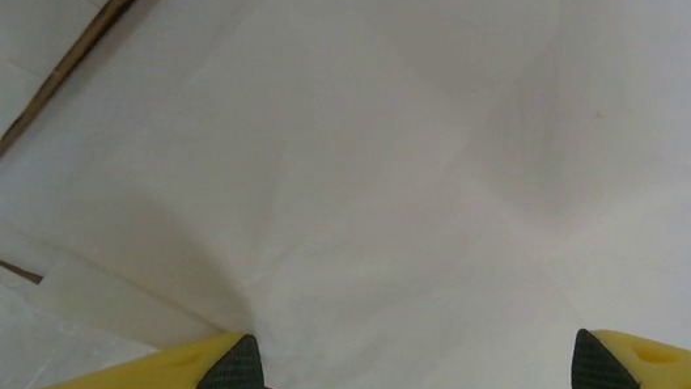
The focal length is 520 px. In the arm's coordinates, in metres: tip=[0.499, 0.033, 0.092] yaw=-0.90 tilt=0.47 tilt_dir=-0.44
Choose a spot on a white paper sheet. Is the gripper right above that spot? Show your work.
White paper sheet: pixel (454, 108)
Spot straight below the gripper: (396, 332)
Gap right in the picture: about 0.011 m
Gap up in the picture: about 0.044 m
Picture right, in the arm's axes = (cos(yaw), sin(yaw)) = (cos(-0.90), sin(-0.90)) = (0.622, -0.783)
Picture up, in the arm's axes = (-sin(yaw), cos(yaw)) = (0.783, 0.622)
Move = gap right * picture right + gap up * picture up = 0.011 * (0.622, -0.783) + 0.044 * (0.783, 0.622) = (0.041, 0.019) m
Target = tip + move = (0.499, 0.033) + (0.041, 0.019) = (0.540, 0.052) m
Distance to move = sqrt(0.041^2 + 0.019^2) = 0.045 m
Lined up (within 0.02 m)? 0.045 >= 0.02, so no
